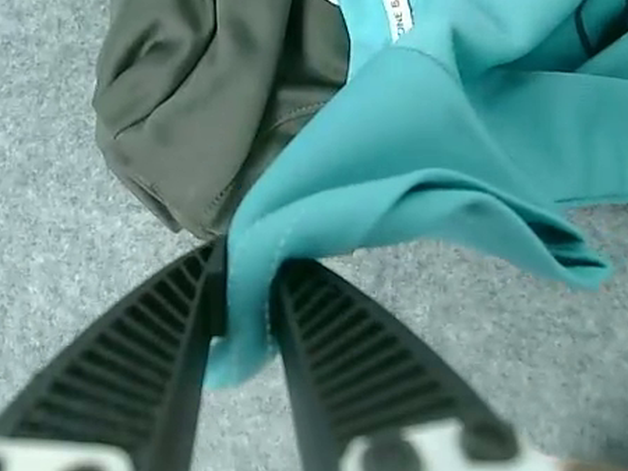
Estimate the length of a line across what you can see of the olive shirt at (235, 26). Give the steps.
Physical size ≈ 10.5 cm
Opposite edges: (111, 16), (348, 36)
Size in the image = √((348 - 111)² + (36 - 16)²) = 238 px
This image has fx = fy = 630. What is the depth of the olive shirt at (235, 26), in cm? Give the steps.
Distance = focal length · physical size / size in the image = 630 · 10.5 / 238 = 27.8 cm
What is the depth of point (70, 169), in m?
0.319
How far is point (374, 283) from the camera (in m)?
0.271
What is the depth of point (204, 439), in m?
0.295
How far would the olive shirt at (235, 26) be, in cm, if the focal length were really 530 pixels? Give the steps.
Distance = focal length · physical size / size in the image = 530 · 10.5 / 238 = 23.4 cm
